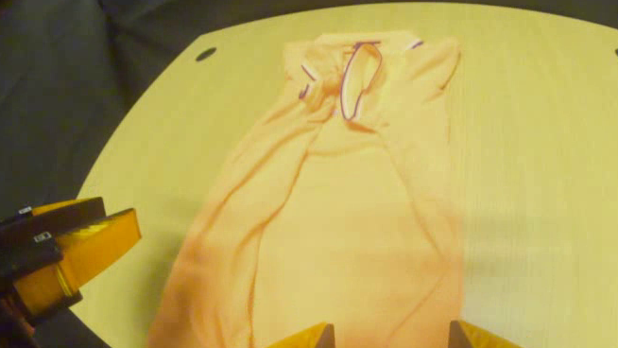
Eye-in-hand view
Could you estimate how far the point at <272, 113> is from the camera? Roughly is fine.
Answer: 365 mm
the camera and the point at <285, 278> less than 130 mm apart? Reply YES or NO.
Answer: NO
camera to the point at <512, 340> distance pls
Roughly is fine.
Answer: 149 mm
